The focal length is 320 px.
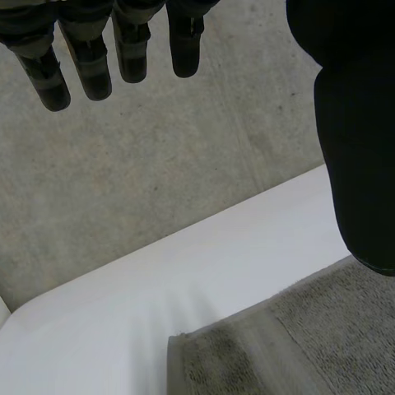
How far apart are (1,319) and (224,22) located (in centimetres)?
69.8

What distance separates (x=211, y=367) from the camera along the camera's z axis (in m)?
0.282

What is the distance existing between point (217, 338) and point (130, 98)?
472mm

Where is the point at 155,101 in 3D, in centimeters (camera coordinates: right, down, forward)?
(-8.1, -18.7, 63.0)

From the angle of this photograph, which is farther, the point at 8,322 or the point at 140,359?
the point at 8,322

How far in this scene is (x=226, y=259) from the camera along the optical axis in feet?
1.539

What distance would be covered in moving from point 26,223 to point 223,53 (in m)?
0.508

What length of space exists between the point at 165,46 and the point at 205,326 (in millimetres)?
513

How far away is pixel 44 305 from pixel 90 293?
10.2 cm

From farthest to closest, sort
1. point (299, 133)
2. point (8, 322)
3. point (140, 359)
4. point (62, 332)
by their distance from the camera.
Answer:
point (299, 133) → point (8, 322) → point (62, 332) → point (140, 359)

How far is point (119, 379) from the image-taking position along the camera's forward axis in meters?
0.315

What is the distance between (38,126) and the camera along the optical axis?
1.951ft

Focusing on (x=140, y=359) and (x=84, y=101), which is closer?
(x=140, y=359)

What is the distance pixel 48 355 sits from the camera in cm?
40.8

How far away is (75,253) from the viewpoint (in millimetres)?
644

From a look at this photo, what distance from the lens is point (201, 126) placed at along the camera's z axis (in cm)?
65.6

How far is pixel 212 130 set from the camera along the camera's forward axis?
662 mm

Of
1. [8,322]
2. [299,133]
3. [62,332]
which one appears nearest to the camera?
[62,332]

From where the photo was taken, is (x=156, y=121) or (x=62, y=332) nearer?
(x=62, y=332)

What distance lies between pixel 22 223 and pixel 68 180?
11.9 cm

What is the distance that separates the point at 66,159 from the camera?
24.16 inches

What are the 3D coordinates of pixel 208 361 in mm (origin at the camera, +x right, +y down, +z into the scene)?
(10, 149, 292)

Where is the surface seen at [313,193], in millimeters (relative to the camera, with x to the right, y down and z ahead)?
(208, -7, 576)
